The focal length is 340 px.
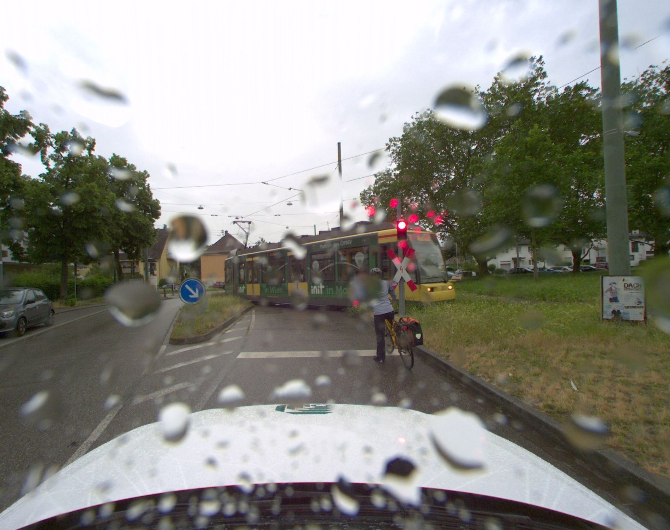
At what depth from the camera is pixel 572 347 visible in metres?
6.18

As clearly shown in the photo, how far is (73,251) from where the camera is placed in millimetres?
20493

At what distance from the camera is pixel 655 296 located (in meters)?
12.5

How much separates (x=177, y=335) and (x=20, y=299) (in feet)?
20.9

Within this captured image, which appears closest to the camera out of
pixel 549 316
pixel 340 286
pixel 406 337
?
pixel 406 337

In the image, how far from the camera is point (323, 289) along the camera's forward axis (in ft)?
47.5

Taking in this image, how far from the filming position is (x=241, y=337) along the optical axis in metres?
8.59

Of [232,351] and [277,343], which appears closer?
[277,343]

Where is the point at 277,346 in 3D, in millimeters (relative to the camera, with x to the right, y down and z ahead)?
(-1555, 2079, 8712)

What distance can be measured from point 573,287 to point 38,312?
805 inches

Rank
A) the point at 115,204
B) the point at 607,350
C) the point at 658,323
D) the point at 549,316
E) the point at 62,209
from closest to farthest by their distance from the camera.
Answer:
the point at 607,350 → the point at 658,323 → the point at 549,316 → the point at 62,209 → the point at 115,204

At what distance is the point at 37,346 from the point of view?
27.0 feet

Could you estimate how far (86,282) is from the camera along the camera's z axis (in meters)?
29.7

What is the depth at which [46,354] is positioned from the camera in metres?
7.17

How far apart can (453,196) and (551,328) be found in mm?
31266

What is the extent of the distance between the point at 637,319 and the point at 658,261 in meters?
38.5

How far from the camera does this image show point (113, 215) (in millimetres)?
21997

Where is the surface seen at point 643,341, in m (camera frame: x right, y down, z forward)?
(5.01, 1.26, 6.20)

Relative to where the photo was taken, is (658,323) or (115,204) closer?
(658,323)

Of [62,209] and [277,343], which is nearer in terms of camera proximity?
[277,343]

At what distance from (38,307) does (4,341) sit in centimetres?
220

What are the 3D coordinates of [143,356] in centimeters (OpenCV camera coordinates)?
(-463, 216, 770)

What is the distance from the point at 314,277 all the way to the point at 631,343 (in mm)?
10986
